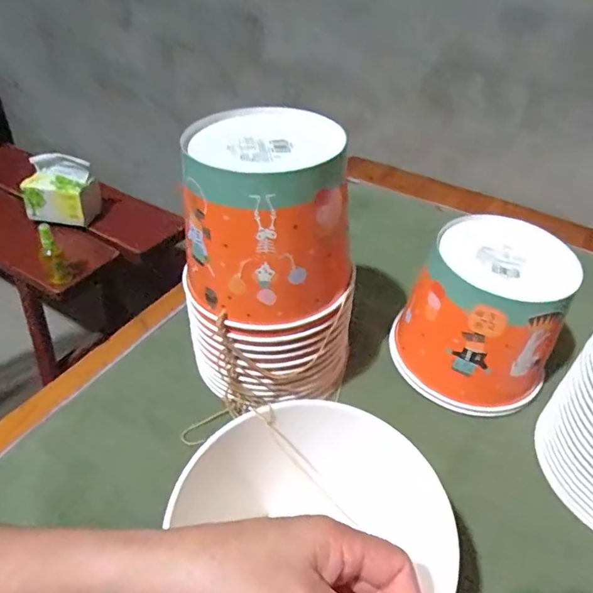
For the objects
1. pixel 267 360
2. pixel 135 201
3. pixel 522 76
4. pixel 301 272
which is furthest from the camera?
pixel 135 201

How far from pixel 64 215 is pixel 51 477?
28.06 inches

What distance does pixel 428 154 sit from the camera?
0.81 metres

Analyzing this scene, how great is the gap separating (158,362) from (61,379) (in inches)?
4.04

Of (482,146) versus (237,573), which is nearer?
(237,573)

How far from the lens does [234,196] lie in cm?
34.8

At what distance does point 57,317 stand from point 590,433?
993 millimetres

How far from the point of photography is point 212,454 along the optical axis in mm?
310

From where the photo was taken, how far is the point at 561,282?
431mm

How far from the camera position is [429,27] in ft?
2.46

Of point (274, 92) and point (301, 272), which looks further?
point (274, 92)

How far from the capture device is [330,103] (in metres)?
0.89

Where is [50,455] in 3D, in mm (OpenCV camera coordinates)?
(-237, 154, 464)

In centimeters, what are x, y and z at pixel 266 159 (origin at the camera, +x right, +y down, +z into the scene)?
(-2.4, -10.7, 37.8)

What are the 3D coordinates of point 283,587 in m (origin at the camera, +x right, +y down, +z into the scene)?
(-0.005, 0.122, 0.202)

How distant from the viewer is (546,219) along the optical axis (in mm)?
781

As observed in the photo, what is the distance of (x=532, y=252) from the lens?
47.2 centimetres

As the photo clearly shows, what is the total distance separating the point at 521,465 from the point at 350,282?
0.23 meters

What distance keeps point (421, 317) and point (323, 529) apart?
0.29 meters

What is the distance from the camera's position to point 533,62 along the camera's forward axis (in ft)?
2.27

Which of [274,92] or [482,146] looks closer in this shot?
[482,146]

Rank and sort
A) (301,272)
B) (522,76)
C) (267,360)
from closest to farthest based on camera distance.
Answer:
(301,272), (267,360), (522,76)

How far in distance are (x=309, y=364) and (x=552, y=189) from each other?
0.56 meters
